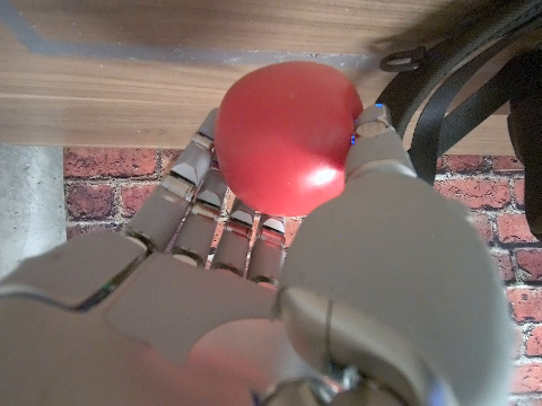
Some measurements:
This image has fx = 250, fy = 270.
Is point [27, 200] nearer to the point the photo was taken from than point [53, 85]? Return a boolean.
false
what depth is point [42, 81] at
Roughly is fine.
9 in
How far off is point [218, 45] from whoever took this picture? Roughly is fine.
8 in
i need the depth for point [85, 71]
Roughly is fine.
9 in
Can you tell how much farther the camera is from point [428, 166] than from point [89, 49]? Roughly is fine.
2 in
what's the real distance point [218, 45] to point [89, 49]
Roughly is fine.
4 in
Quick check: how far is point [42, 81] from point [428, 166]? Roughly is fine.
15 in
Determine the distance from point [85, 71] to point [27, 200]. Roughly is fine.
14 in
